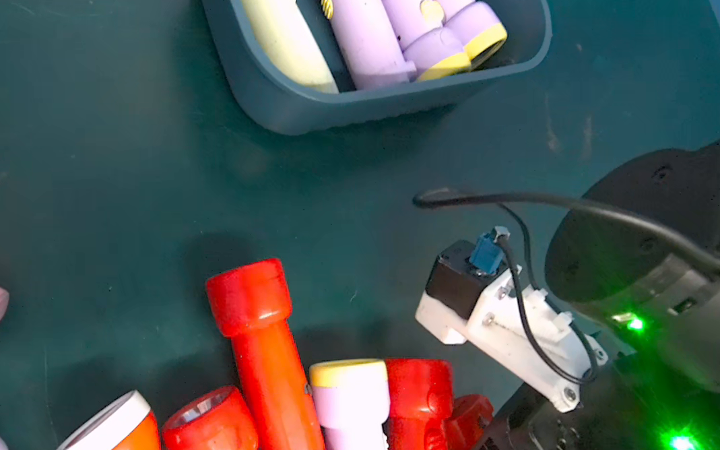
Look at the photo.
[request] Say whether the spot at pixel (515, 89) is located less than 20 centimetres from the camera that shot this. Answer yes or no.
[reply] no
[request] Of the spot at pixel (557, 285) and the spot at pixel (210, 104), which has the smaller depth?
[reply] the spot at pixel (557, 285)
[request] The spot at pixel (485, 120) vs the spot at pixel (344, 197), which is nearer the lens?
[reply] the spot at pixel (344, 197)
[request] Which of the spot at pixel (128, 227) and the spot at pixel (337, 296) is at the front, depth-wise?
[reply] the spot at pixel (128, 227)
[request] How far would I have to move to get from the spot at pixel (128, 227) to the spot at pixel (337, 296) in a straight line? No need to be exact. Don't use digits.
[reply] fourteen centimetres
